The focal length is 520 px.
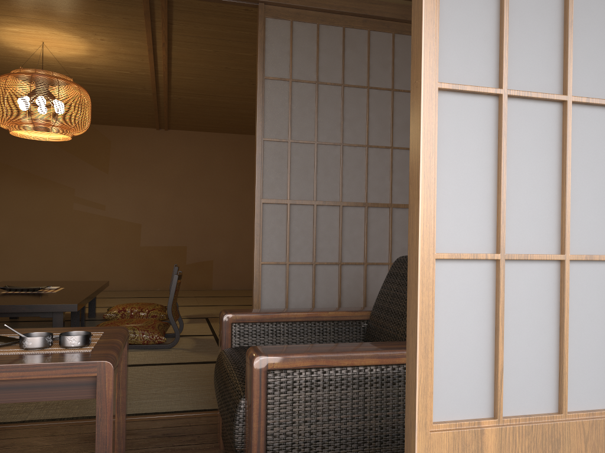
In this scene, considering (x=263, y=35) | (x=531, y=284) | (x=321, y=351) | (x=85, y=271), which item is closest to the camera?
(x=321, y=351)

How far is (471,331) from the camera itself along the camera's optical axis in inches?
136

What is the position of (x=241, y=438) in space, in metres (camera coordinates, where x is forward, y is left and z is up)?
(1.41, 0.16, -0.54)

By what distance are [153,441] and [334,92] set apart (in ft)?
7.67

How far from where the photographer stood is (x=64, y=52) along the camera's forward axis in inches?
189

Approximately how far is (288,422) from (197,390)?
1613mm

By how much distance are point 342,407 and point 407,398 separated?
497 mm

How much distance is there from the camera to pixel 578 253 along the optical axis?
3311mm

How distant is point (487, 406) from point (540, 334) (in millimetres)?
643

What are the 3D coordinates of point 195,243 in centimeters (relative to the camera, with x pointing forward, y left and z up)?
(823, 168, -11)

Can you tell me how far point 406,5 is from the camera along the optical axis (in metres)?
2.64

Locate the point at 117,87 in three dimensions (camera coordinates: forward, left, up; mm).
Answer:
(5899, 2086, 1685)

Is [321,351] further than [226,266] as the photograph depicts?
No

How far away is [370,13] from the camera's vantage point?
2592 mm

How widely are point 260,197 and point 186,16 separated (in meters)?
2.22

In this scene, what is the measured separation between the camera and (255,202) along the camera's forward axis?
247 centimetres

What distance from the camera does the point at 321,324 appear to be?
2119mm

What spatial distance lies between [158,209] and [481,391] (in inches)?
236

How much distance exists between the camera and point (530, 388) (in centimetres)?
335

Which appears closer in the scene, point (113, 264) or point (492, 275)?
point (492, 275)

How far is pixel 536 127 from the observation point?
11.6ft

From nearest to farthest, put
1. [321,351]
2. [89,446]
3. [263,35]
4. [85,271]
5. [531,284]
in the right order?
[321,351], [89,446], [263,35], [531,284], [85,271]
